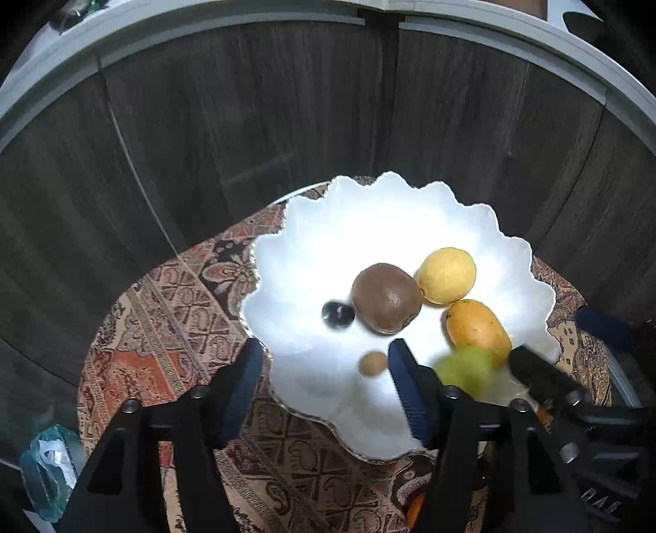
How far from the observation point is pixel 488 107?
0.25 m

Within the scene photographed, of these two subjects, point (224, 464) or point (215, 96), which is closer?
point (224, 464)

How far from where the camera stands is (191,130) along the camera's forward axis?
0.25 m

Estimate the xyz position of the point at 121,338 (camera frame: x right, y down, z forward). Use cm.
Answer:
(-23.5, 6.9, 21.5)

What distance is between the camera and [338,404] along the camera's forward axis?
16.5 cm

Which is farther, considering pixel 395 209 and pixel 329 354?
pixel 395 209

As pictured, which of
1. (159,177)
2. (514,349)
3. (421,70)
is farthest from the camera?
(421,70)

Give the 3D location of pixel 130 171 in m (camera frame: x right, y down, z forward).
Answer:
(-0.245, -0.135, 0.225)

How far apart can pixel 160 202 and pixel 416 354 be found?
14.37 inches

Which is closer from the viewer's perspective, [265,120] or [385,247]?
[385,247]

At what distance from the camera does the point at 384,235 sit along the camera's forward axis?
0.28 meters

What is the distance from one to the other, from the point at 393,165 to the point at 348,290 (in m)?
0.36

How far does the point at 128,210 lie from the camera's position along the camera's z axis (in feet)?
0.84

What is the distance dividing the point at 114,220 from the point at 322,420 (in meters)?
0.35

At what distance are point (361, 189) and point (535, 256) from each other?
32.7 centimetres

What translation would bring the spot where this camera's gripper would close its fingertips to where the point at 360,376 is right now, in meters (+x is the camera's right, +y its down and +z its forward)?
(0.030, 0.047, 0.069)

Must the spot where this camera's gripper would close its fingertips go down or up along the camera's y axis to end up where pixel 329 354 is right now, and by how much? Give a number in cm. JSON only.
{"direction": "down", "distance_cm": 3.0}

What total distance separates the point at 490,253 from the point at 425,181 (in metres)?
0.25

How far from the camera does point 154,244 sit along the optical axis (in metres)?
0.32

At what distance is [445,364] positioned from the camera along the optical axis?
176 millimetres

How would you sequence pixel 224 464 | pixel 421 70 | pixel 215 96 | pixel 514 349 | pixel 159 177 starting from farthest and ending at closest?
pixel 421 70 > pixel 159 177 > pixel 215 96 > pixel 224 464 > pixel 514 349

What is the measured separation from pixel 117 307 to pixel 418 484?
38.0 centimetres

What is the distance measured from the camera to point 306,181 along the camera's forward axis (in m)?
0.45

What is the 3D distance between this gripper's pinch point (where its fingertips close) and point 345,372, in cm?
8.4

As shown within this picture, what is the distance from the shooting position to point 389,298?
0.19 m

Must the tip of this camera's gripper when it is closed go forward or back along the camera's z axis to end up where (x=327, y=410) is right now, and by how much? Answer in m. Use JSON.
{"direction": "forward", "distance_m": 0.019}

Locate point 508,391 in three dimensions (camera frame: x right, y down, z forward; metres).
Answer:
(0.151, 0.093, 0.152)
